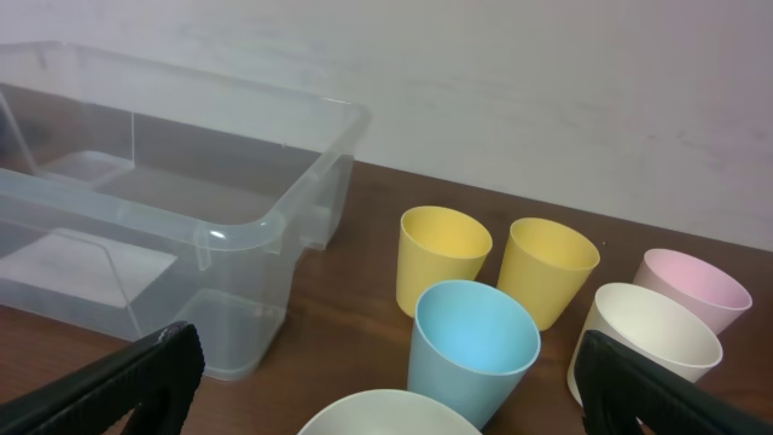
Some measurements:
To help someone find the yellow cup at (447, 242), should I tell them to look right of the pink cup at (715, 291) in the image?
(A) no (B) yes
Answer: (A) no
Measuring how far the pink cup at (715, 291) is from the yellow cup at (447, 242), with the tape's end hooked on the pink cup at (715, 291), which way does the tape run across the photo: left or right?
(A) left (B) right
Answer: (A) left
